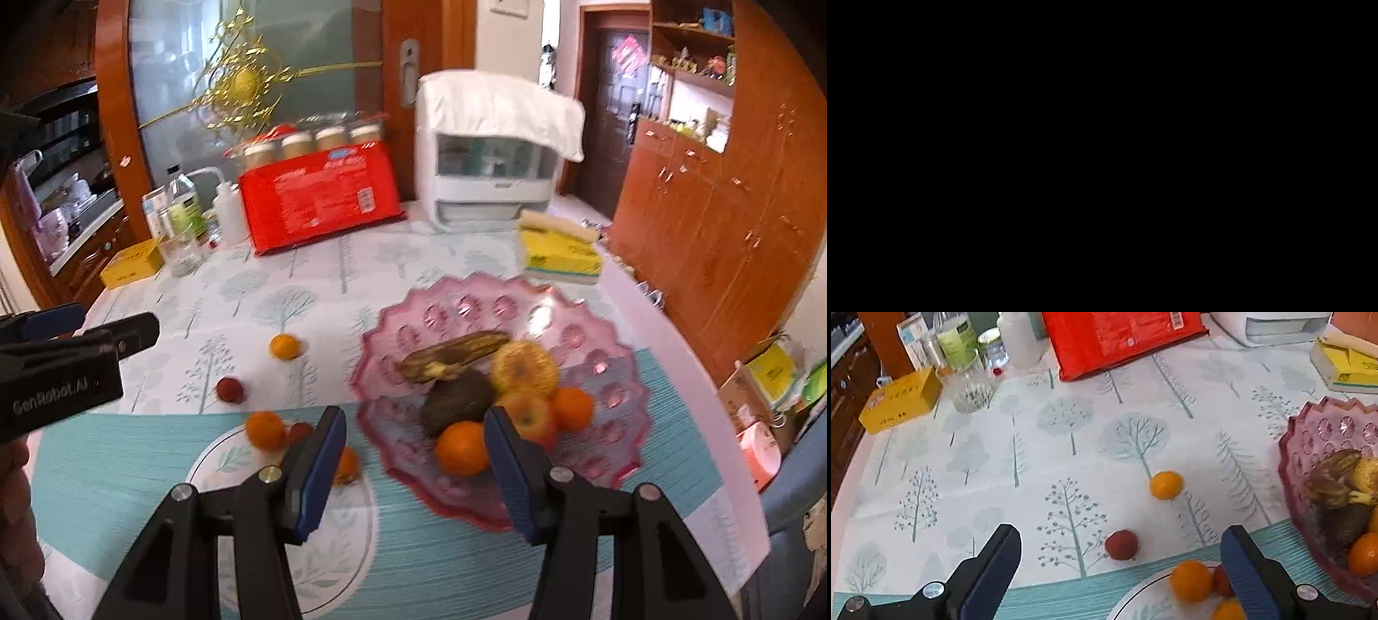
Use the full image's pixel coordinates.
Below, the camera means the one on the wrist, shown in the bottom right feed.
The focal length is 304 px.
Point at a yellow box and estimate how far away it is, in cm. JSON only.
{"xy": [899, 401], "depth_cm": 46.8}
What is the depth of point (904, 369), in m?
0.588
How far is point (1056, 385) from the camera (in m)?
0.496
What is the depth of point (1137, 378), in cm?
48.4
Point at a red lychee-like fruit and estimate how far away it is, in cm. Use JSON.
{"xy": [1120, 545], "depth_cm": 27.9}
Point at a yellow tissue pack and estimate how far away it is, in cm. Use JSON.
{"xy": [1349, 364], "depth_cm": 39.1}
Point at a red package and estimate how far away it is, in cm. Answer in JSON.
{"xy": [1124, 320], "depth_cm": 45.8}
